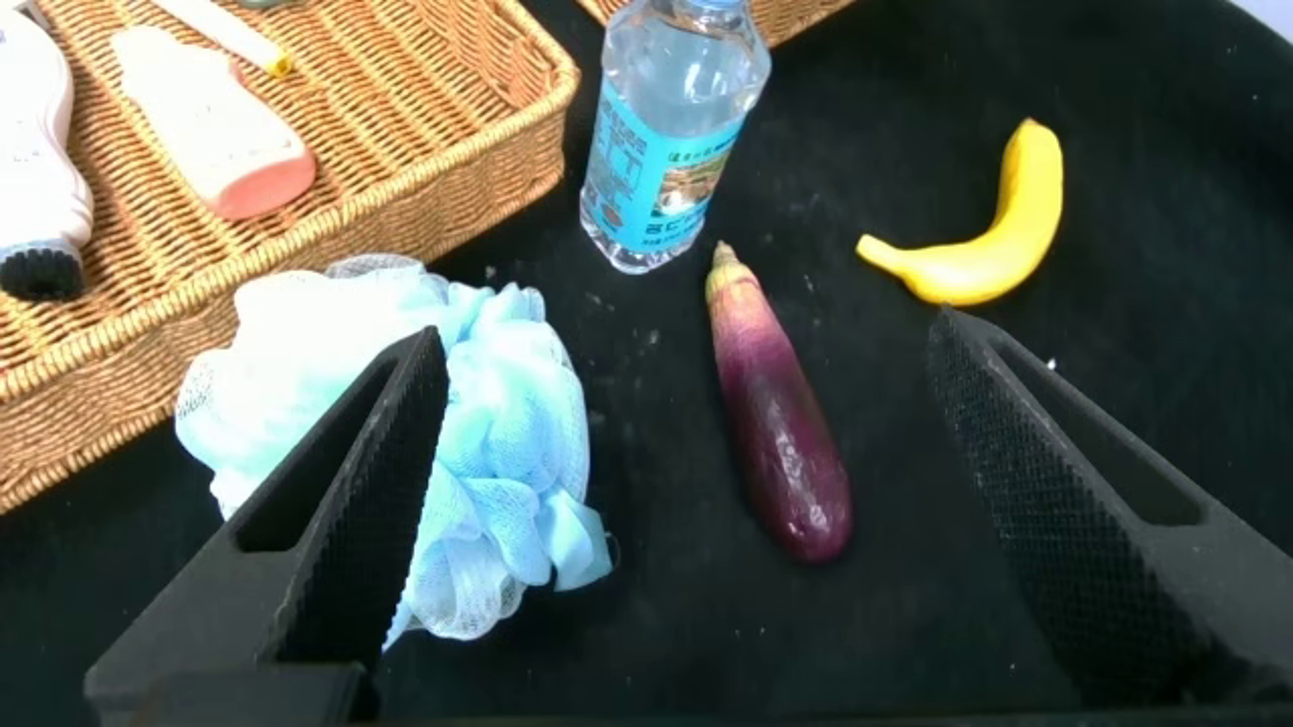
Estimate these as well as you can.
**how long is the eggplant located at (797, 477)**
7 in

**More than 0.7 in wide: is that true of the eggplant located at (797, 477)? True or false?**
true

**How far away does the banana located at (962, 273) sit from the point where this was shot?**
14 in

